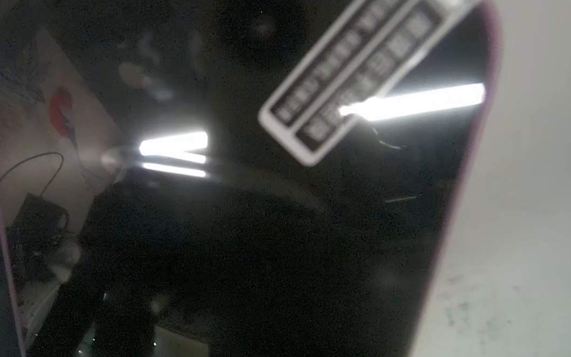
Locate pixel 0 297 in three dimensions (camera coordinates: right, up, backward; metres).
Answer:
(-0.109, -0.044, -0.119)

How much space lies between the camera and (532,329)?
178 mm

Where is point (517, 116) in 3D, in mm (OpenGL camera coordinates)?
(95, 25, -185)

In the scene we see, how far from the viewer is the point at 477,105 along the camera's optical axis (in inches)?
2.27

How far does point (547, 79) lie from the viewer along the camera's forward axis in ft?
0.624

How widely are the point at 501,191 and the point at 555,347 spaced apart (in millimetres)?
60

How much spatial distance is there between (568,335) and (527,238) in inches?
1.49

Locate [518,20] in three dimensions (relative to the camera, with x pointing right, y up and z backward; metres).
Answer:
(0.098, 0.066, -0.190)

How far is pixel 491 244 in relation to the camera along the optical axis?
17.7cm

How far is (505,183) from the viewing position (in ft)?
0.595

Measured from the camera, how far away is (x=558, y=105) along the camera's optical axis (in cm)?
19.0

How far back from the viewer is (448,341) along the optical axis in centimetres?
16.9

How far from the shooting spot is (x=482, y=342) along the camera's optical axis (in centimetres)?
17.3

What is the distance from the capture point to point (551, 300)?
181 mm
